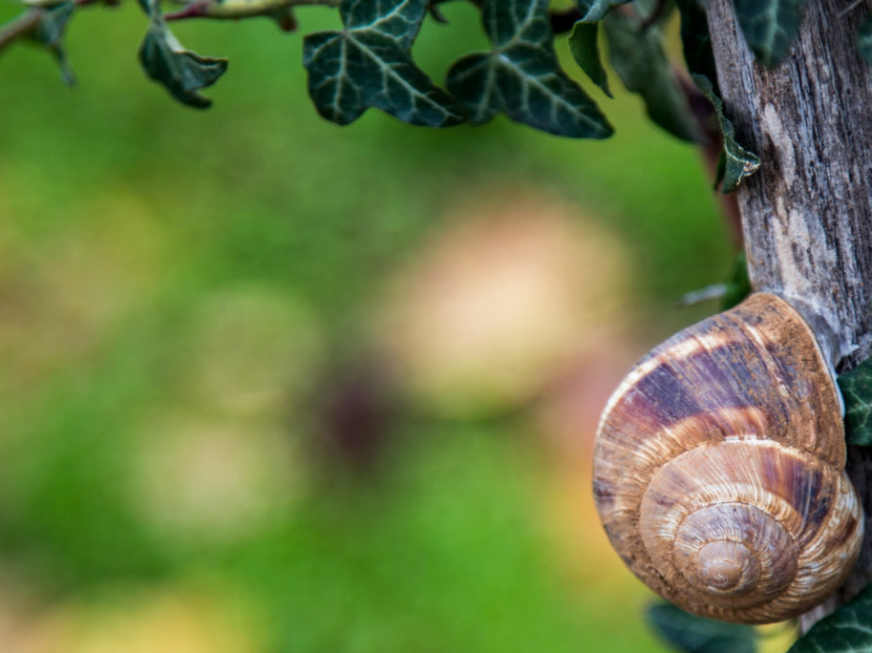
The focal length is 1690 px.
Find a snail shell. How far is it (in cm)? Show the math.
Pixel: (732, 470)
Opposite edges: (724, 312), (739, 620)
Size in the image = √((739 - 724)² + (620 - 312)²) = 308 px
Physical size ≈ 3.7 cm
Distance = focal length · physical size / size in the image = 1690 · 3.7 / 308 = 20.3 cm
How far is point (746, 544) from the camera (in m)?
0.194
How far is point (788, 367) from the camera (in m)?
0.196
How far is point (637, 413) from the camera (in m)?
0.208
